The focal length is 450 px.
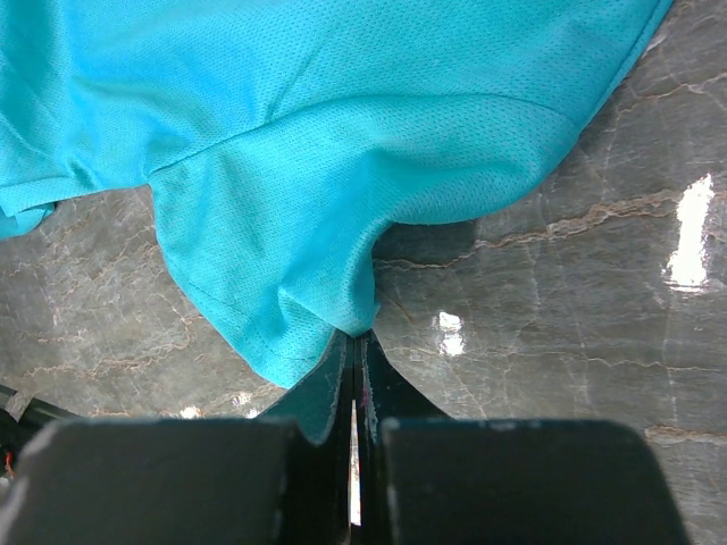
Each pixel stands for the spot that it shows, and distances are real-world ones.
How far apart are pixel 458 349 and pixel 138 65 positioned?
18.4 cm

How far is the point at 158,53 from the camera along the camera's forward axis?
0.613ft

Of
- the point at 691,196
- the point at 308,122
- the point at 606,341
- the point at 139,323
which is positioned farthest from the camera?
the point at 139,323

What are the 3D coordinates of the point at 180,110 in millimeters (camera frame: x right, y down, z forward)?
(-78, -70, 189)

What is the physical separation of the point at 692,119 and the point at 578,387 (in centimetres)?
8.4

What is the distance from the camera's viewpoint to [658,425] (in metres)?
0.135

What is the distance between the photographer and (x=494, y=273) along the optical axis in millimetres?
147

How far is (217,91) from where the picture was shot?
177 mm

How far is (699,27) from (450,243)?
8.4cm

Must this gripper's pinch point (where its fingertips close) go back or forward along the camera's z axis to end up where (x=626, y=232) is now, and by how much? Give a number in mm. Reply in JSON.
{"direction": "back", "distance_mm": 25}

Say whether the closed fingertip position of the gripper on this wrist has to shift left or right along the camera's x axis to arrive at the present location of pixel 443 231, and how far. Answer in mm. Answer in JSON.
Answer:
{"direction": "right", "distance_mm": 30}

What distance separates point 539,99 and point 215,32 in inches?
4.86

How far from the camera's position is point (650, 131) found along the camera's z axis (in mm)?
115

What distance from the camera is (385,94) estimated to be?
145 mm

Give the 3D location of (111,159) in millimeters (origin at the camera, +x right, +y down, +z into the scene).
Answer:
(-125, -57, 221)

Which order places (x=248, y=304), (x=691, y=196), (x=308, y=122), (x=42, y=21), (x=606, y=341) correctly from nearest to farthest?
(x=691, y=196)
(x=606, y=341)
(x=308, y=122)
(x=248, y=304)
(x=42, y=21)

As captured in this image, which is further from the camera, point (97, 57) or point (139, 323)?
point (139, 323)

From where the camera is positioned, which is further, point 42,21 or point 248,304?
point 42,21

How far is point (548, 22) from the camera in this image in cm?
11.5

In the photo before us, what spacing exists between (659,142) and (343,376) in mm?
101

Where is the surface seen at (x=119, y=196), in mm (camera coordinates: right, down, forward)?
(-132, -42, 241)

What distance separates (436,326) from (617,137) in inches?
3.28

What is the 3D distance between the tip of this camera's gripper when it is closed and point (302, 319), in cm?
2.2

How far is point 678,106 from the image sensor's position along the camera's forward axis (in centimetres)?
11.0

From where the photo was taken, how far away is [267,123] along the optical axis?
0.556ft

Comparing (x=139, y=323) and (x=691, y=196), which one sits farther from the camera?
(x=139, y=323)

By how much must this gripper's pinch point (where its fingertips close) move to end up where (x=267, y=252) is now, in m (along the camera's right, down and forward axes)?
(-0.037, -0.029, 0.036)
